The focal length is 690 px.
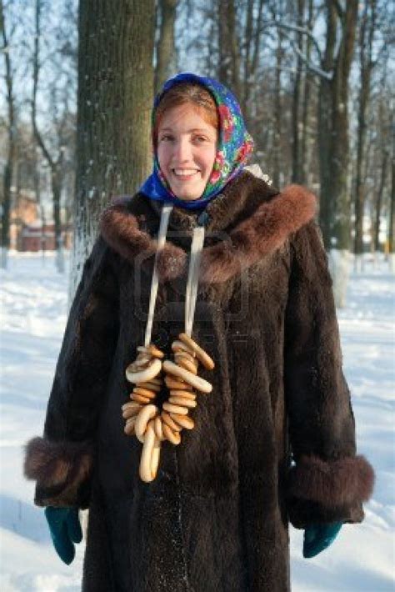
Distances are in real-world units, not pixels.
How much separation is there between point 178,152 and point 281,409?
2.40 feet

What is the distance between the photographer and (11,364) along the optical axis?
7.17 metres

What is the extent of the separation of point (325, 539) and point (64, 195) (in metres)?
43.7

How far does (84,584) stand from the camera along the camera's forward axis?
6.45ft

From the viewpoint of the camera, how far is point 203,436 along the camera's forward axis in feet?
5.74

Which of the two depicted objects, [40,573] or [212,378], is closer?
[212,378]

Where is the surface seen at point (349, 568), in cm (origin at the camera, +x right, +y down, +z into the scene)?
(69, 123, 312)

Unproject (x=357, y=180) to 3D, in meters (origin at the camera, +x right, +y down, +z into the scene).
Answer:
(5.41, -3.90, 23.23)

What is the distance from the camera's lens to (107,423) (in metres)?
1.93

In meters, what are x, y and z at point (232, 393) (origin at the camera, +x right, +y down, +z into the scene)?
(0.09, 0.25, 1.78)

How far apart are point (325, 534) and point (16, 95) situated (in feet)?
70.9

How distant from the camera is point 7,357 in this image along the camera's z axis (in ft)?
24.9

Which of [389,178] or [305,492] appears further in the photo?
[389,178]

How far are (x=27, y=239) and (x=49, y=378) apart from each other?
60596 millimetres

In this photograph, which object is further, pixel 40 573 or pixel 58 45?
pixel 58 45

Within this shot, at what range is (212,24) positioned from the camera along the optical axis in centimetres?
1709

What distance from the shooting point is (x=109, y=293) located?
1.92m

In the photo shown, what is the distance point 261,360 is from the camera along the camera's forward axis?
177cm

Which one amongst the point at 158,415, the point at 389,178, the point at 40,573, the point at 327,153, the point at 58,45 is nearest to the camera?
the point at 158,415

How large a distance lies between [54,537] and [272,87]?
69.7ft

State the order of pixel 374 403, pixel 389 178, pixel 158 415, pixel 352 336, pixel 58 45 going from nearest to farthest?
1. pixel 158 415
2. pixel 374 403
3. pixel 352 336
4. pixel 58 45
5. pixel 389 178

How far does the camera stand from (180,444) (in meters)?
1.77

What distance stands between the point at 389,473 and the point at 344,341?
16.7ft
